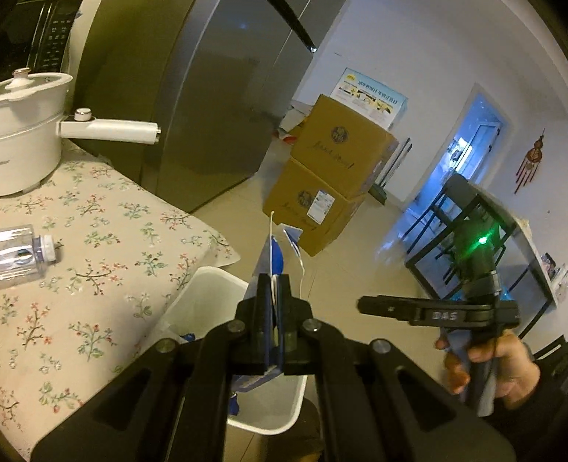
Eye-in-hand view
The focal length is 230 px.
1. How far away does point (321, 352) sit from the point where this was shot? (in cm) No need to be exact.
6 cm
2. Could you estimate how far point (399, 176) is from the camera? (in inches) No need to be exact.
96 in
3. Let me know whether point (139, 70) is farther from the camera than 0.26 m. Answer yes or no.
Yes
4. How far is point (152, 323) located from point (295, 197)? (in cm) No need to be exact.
82 cm
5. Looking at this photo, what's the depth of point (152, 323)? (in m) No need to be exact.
0.20 m
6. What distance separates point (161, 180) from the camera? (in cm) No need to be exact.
51 cm
